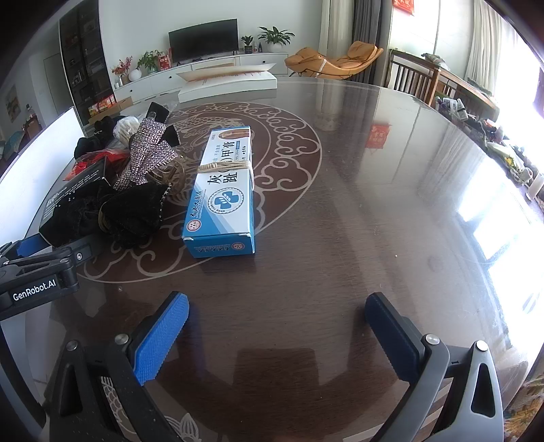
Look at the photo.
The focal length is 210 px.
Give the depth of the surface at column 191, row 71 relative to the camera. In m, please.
Around 0.334 m.
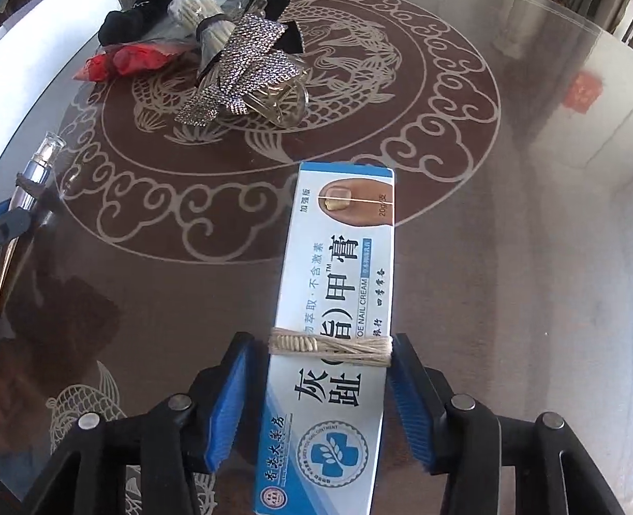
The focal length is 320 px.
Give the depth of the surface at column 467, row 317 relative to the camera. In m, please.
Around 0.131 m.
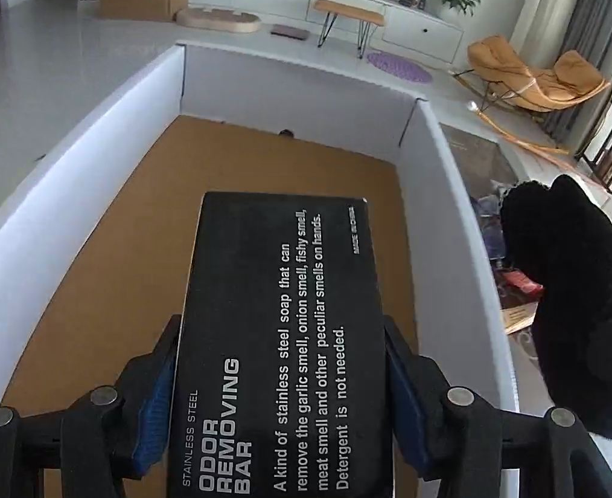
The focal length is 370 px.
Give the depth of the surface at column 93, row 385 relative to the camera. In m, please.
Around 0.216 m.
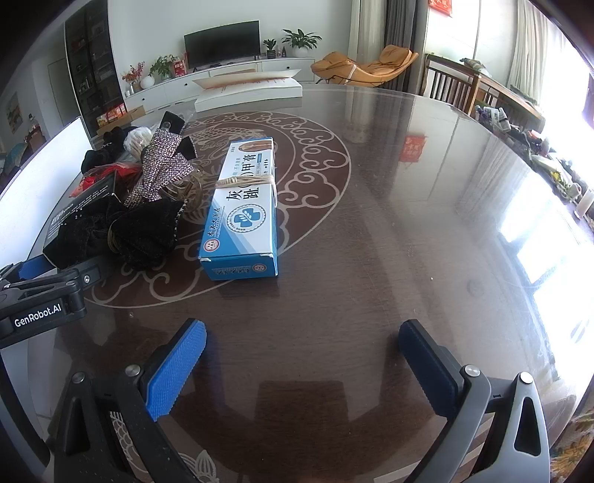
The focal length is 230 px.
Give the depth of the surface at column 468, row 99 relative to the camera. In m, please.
Around 1.145 m.
